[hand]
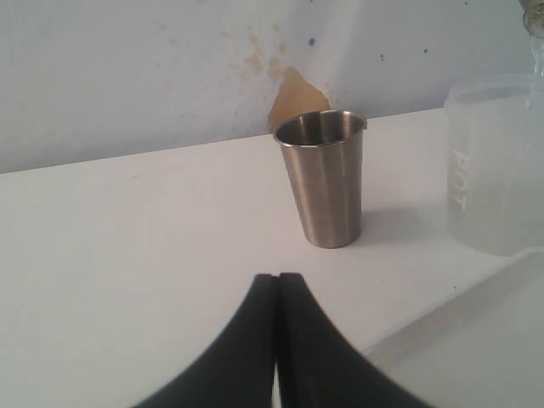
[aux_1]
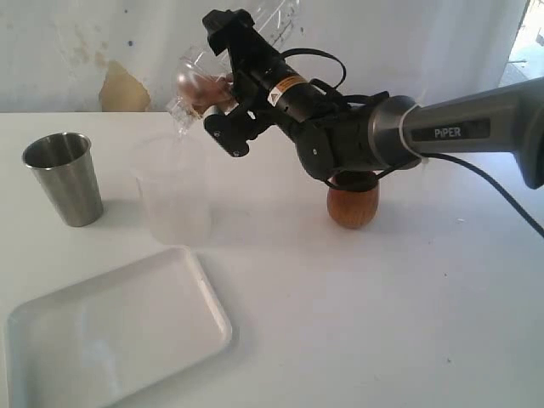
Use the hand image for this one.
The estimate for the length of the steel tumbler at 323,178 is 5.6 inches.
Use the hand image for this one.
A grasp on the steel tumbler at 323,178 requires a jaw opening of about 2.8 inches.
